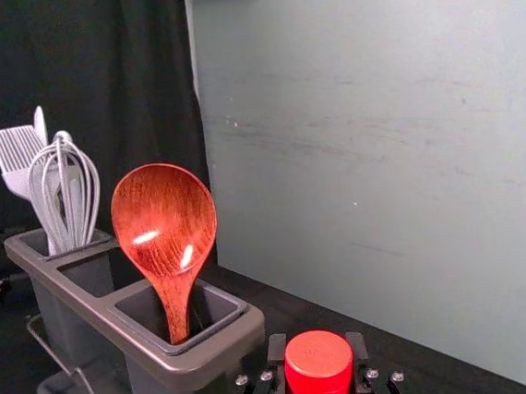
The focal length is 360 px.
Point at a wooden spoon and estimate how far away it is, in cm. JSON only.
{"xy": [163, 211], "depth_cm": 22.4}
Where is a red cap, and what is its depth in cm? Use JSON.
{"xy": [319, 357], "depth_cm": 13.8}
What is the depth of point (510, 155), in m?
0.561
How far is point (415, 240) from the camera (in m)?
0.692
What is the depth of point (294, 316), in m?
0.453
